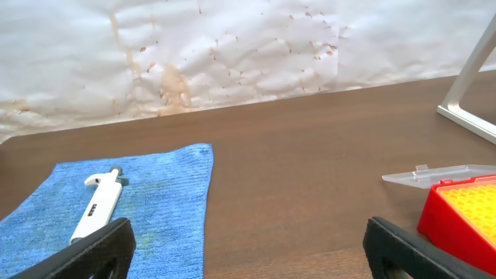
* **gripper advance to level with the pipette at 98,208:** 17.1 cm
* **the cloth at 171,194 lateral position vs fingertips:** left 11.8 cm
* **lateral correction for the pipette at 98,208:** left 20.4 cm
